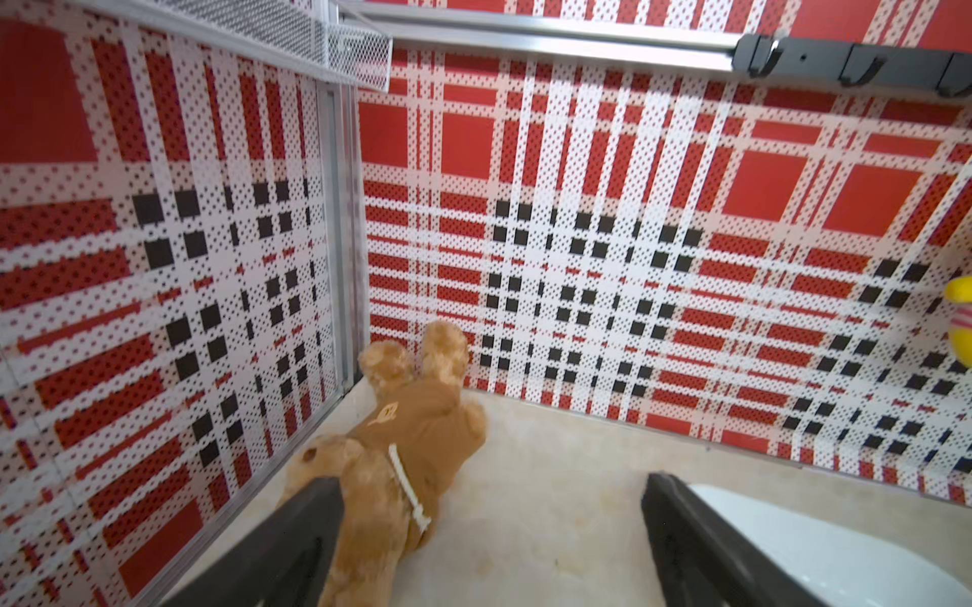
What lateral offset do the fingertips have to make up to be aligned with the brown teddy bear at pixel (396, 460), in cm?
left by 8.3 cm
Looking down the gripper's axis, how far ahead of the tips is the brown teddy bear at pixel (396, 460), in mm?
148 mm
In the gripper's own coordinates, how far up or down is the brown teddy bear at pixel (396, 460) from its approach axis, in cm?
down by 16.9 cm
